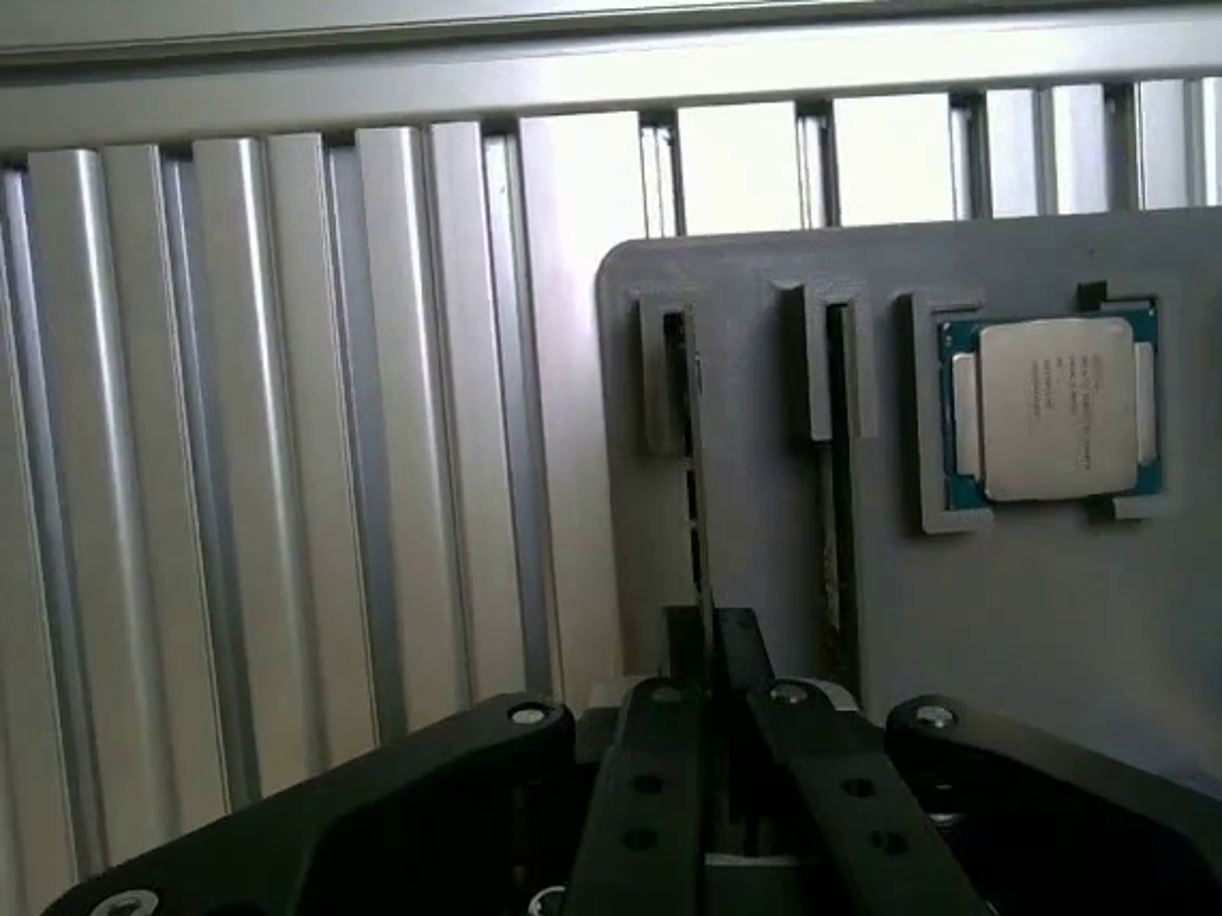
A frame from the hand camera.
What gripper opening do I need for the square silver processor chip at [1056, 386]? I need it in cm. A rough figure will do. Format: JSON
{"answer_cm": 4}
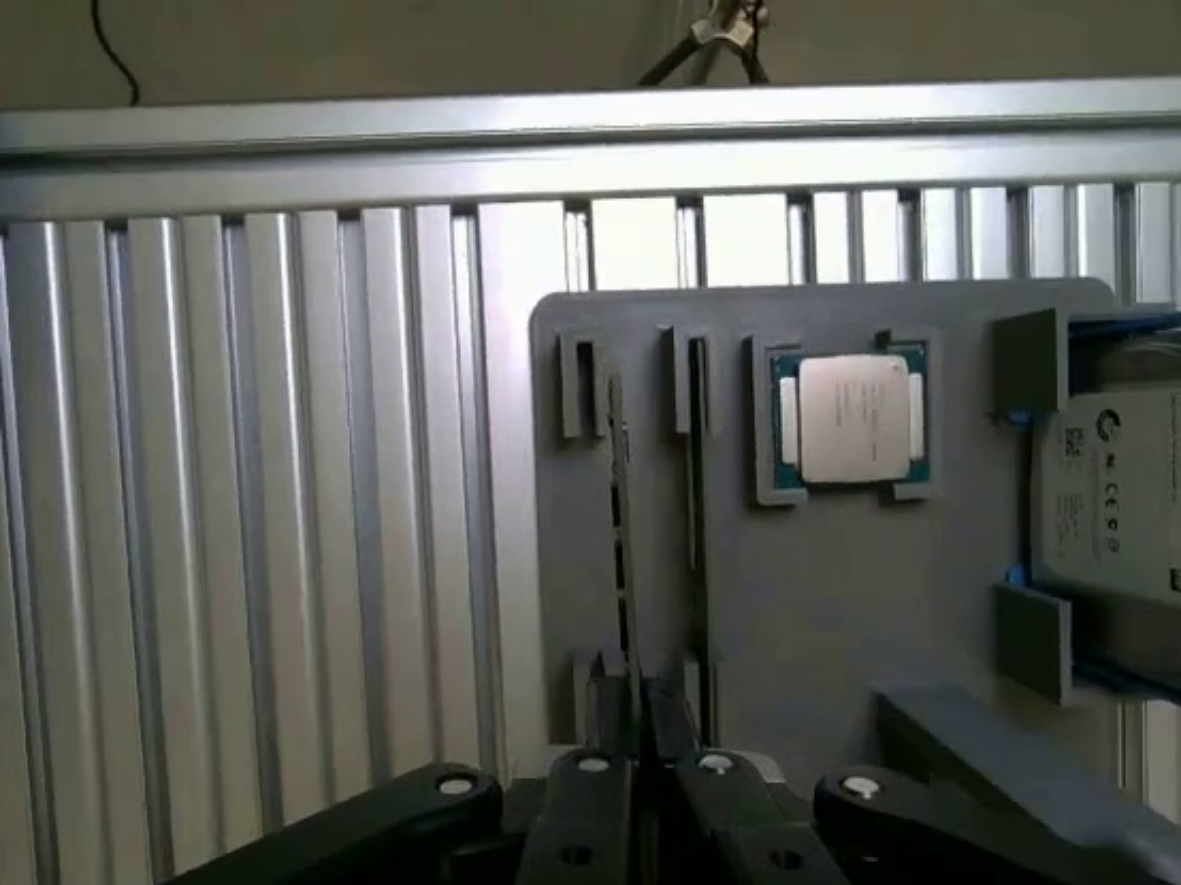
What gripper opening do I need for the square silver processor at [853, 395]? I need it in cm. A rough figure will do. Format: JSON
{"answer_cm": 4}
